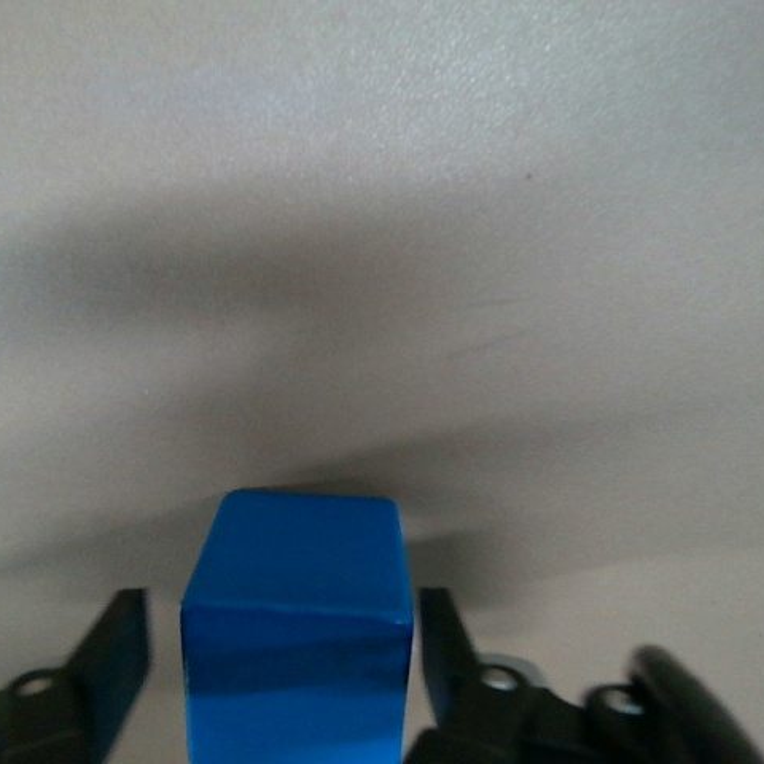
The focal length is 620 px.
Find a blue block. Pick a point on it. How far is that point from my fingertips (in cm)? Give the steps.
Where the fingertips would meet: pixel (276, 608), depth ≈ 16.4 cm
Blue block: pixel (298, 604), depth ≈ 12.7 cm
Forward = object depth − fingertip depth = 12.7 − 16.4 = -3.7 cm
Right of the fingertips ≈ 0.7 cm
Down from the fingertips ≈ -1.4 cm
Straight-line distance = √(forward² + right² + down²) = √((-3.7)² + 0.7² + (-1.4)²) = 4.0 cm
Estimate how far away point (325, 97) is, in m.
0.14
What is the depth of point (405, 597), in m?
0.13
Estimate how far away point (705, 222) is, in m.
0.14
